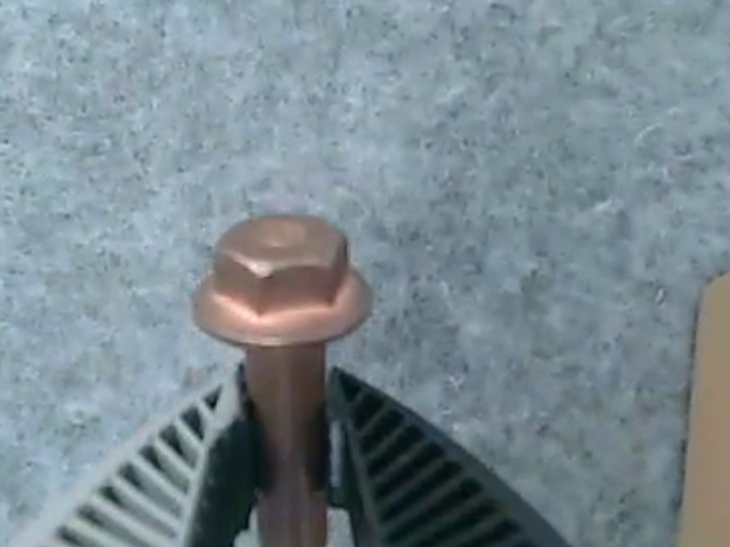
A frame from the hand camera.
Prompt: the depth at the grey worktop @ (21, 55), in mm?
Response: That's 227 mm.

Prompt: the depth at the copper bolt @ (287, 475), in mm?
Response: That's 123 mm.

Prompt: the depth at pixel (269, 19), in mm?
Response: That's 240 mm.

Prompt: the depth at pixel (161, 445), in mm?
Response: That's 108 mm.

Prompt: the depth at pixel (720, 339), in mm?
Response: That's 223 mm.

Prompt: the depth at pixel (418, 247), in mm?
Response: That's 237 mm.

